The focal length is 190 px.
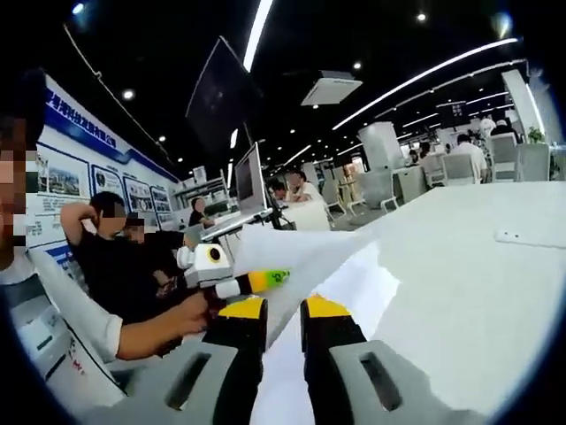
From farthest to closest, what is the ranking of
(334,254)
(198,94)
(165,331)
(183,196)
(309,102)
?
1. (183,196)
2. (309,102)
3. (198,94)
4. (165,331)
5. (334,254)

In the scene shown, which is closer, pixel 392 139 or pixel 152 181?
pixel 152 181

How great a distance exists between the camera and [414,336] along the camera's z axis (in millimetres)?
134

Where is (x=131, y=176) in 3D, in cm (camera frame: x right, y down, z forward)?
(-238.3, -60.5, 214.1)

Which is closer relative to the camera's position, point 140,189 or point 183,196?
point 140,189

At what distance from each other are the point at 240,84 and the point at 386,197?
207.5 centimetres

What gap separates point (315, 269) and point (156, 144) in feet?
15.05

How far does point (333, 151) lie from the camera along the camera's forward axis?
547.1cm

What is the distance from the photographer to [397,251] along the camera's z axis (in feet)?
1.14

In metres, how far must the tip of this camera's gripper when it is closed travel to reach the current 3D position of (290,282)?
0.10

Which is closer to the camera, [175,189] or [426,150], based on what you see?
[426,150]

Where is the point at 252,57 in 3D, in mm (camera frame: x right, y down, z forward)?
(-360, -1820, 1557)

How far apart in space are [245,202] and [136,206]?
94.80 inches

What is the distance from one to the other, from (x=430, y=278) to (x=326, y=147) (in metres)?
5.75

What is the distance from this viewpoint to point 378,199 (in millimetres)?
2182

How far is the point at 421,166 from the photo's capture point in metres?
2.70

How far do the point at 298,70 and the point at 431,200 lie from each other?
3014 mm

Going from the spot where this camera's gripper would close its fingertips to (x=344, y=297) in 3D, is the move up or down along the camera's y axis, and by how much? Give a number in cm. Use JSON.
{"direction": "down", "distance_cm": 3.5}

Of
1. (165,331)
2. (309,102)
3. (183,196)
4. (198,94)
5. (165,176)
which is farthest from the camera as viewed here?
(183,196)

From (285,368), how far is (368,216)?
2167 millimetres

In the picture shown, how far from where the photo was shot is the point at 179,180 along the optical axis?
190.93 inches

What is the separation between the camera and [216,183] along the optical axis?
4.85 m

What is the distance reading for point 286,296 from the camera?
220 millimetres

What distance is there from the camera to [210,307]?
0.26 m

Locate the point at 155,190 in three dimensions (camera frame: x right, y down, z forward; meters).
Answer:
(-2.629, -0.501, 3.130)

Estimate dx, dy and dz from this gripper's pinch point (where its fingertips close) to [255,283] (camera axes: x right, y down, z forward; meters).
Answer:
(-0.047, 0.032, 0.095)

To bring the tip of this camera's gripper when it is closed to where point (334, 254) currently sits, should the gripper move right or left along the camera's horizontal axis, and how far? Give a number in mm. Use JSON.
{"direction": "right", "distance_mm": 48}
